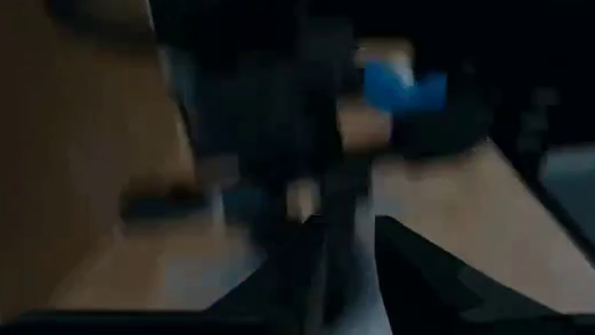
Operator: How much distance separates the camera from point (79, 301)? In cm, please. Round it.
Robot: Roughly 29 centimetres.
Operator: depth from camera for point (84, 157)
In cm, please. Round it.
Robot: Roughly 33 centimetres.
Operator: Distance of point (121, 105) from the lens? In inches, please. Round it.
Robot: Roughly 15 inches.
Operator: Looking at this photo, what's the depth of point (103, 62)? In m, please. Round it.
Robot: Roughly 0.34 metres.
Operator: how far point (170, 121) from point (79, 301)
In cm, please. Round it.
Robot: Roughly 24 centimetres.
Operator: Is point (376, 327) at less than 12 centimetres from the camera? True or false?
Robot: False.
